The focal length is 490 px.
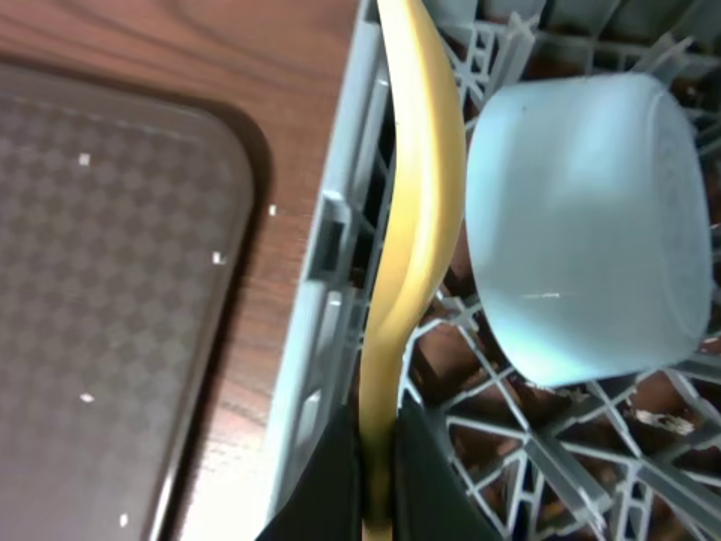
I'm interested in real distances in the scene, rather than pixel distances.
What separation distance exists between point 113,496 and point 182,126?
210mm

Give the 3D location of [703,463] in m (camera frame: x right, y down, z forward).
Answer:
(0.164, 0.092, 0.229)

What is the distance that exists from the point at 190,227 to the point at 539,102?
0.651 feet

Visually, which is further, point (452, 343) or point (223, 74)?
point (223, 74)

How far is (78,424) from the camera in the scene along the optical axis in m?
0.275

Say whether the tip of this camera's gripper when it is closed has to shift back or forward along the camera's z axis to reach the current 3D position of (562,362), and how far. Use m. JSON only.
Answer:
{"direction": "forward", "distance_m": 0.061}

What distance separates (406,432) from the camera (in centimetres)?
8.0

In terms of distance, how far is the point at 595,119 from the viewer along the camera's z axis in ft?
0.476

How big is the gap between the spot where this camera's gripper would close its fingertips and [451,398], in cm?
15.6

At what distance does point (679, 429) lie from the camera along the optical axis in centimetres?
23.8

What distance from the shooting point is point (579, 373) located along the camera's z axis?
159 mm

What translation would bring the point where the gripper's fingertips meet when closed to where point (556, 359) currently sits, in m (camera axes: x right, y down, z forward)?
(0.062, -0.006, 0.061)

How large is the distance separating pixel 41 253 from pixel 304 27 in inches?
7.96

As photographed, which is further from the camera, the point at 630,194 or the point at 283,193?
the point at 283,193

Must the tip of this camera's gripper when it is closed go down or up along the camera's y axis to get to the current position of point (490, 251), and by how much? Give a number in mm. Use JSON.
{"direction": "up", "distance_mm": 40}

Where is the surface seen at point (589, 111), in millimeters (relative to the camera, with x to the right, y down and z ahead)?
(70, -48, 147)

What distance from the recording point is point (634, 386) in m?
0.227

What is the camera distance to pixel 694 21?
23.0 cm

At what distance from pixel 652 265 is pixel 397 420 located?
3.92 inches

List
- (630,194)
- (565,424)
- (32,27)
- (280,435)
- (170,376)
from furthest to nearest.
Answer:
(32,27)
(170,376)
(565,424)
(280,435)
(630,194)

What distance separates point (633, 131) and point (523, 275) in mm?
53

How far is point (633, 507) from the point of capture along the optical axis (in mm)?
229

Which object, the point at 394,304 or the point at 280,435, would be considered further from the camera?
the point at 280,435

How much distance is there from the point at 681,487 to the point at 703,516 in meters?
0.015

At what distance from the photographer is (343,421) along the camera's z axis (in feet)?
0.276

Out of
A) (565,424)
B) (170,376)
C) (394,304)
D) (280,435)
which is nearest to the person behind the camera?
(394,304)

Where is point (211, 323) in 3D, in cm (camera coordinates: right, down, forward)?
(-8.2, 2.9, 27.0)
